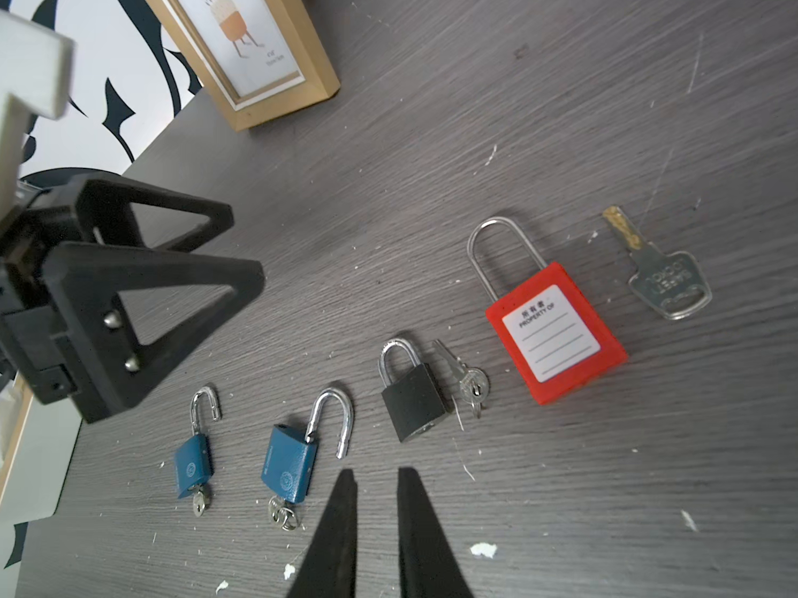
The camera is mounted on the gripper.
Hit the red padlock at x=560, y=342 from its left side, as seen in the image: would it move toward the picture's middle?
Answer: no
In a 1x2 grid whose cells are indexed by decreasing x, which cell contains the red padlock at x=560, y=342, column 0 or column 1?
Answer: column 0
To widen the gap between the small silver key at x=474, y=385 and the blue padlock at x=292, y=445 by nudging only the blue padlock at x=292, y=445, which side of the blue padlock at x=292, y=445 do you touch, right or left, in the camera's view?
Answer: right
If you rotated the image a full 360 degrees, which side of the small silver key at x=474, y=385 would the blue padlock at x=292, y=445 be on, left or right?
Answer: left
